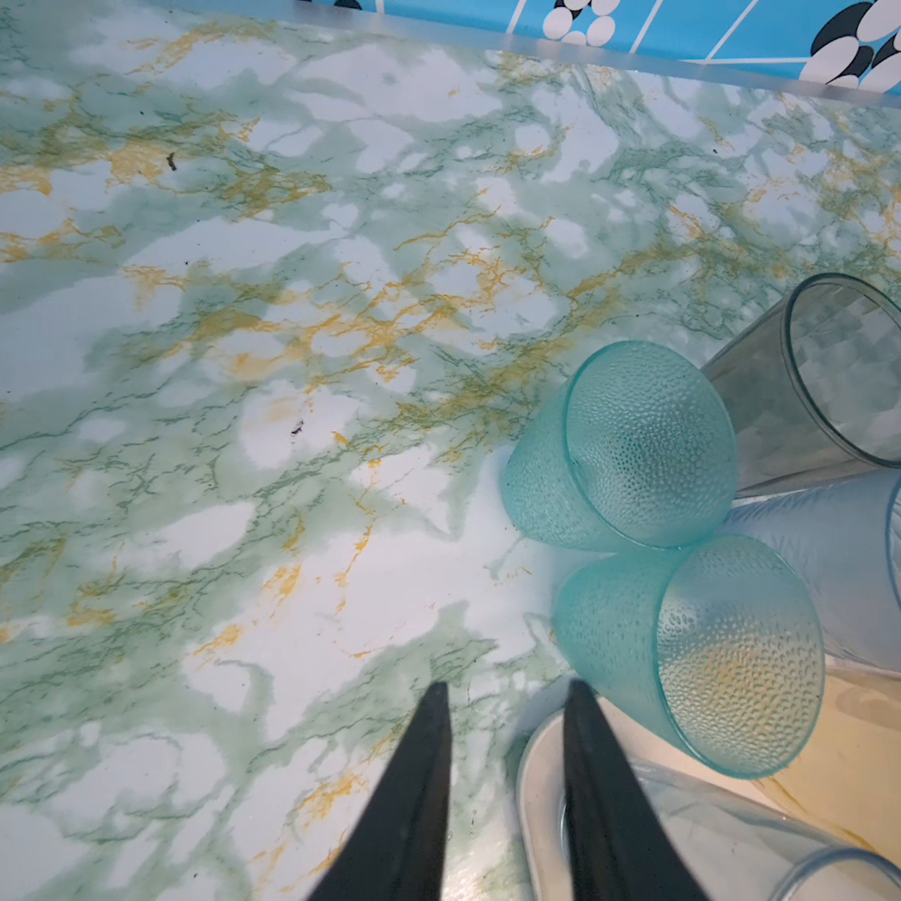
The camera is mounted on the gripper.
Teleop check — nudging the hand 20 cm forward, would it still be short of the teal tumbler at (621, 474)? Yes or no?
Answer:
No.
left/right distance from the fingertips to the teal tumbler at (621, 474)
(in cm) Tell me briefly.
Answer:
It's 4.6 cm to the right.
